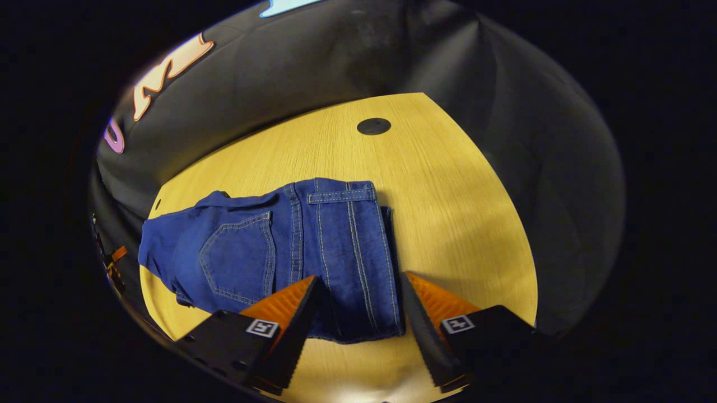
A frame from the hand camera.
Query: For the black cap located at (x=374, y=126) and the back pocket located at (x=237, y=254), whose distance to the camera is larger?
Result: The black cap is the farther one.
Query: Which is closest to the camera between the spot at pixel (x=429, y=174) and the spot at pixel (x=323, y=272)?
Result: Pretty sure it's the spot at pixel (x=323, y=272).
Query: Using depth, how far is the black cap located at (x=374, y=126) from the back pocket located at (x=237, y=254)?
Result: Close to 29.9 cm.
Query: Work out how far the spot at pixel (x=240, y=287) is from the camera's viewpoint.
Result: About 15.1 cm.
